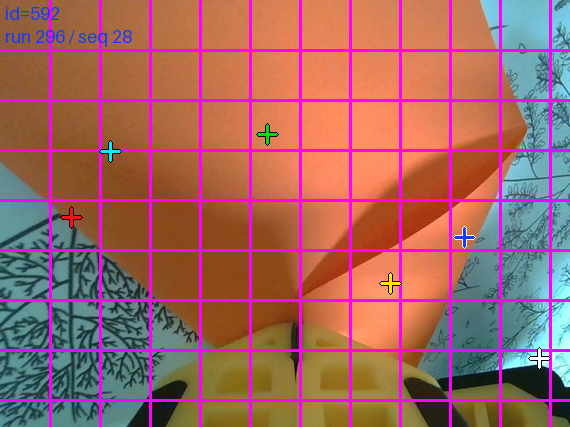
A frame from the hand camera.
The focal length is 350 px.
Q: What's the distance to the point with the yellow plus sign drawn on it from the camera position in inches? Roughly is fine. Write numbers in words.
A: Four inches
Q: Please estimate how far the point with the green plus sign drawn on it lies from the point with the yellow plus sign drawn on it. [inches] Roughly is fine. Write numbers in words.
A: Two inches
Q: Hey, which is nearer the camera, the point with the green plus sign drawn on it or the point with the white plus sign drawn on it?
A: The point with the green plus sign drawn on it
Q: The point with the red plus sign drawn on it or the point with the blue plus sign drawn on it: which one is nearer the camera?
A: The point with the red plus sign drawn on it
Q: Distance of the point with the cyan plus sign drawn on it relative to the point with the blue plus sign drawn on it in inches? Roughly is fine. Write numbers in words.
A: Four inches
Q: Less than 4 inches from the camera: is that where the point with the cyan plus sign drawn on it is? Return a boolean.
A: True
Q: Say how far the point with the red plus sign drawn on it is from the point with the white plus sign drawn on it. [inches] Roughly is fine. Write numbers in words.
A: Eight inches
